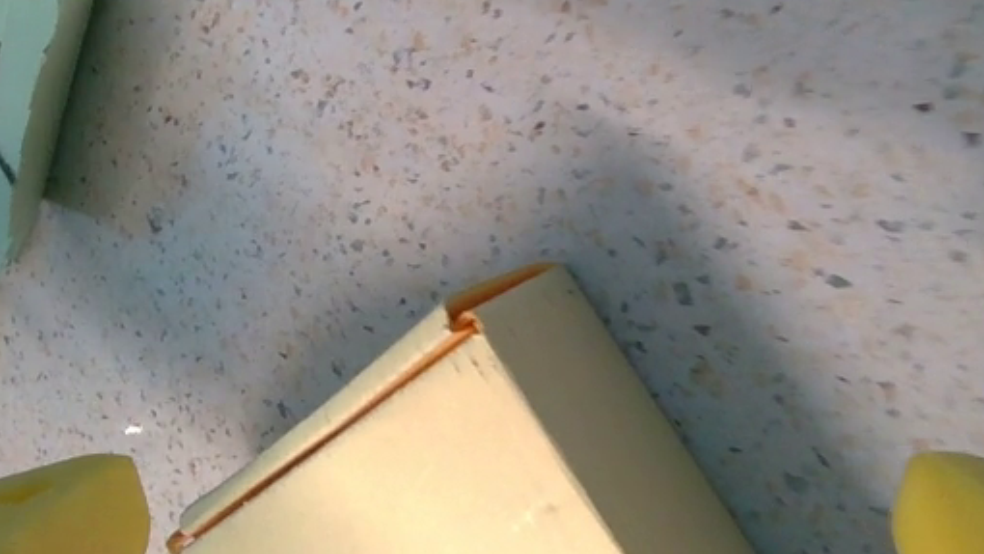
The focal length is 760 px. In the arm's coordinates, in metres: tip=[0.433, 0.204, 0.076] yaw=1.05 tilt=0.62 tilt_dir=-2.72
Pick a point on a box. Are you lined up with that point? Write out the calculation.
Box: pixel (504, 510)
Going straight down, the gripper lands at: (680, 355)
Error right in the image ~ -0.016 m
Error up in the image ~ -0.018 m
Image right, in the arm's axes = (cos(yaw), sin(yaw)) = (cos(1.05), sin(1.05)) = (0.498, 0.867)
Image up, in the arm's axes = (-sin(yaw), cos(yaw)) = (-0.867, 0.498)
Move = error right * image right + error up * image up = -0.016 * (0.498, 0.867) + (-0.018) * (-0.867, 0.498) = (0.008, -0.023) m
Target = tip + move = (0.433, 0.204) + (0.008, -0.023) = (0.441, 0.181) m
Distance to move = sqrt(0.008**2 + (-0.023)**2) = 0.024 m
Lined up (within 0.02 m)? 0.024 >= 0.02, so no
